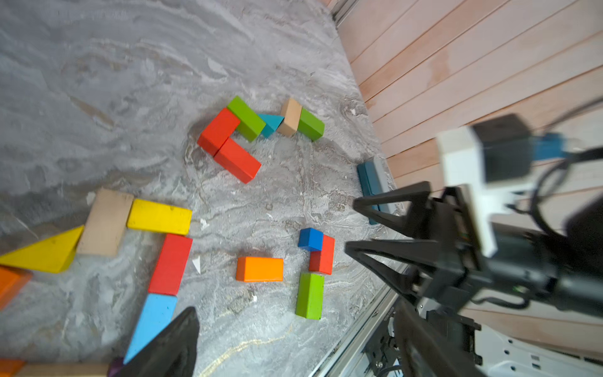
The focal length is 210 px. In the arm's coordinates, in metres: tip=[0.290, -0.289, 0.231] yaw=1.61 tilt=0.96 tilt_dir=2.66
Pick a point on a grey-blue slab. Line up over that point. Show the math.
Grey-blue slab: at (371, 183)
Spot straight below the gripper: (195, 284)
Error right in the image: about 0.351 m
Error up in the image: about 0.194 m
Image right, in the arm's axes = (cos(yaw), sin(yaw)) = (cos(1.61), sin(1.61)) = (-0.039, 0.999)
Image up, in the arm's axes = (-sin(yaw), cos(yaw)) = (-0.999, -0.039)
Move = error right * image right + error up * image up = 0.351 * (-0.039, 0.999) + 0.194 * (-0.999, -0.039) = (-0.207, 0.343) m
New position = tip + move = (0.290, -0.289) + (-0.207, 0.343) = (0.083, 0.054) m
Distance to move = sqrt((-0.207)^2 + 0.343^2) = 0.401 m
Lined up before the move (within 0.02 m)? 0.401 >= 0.02, so no
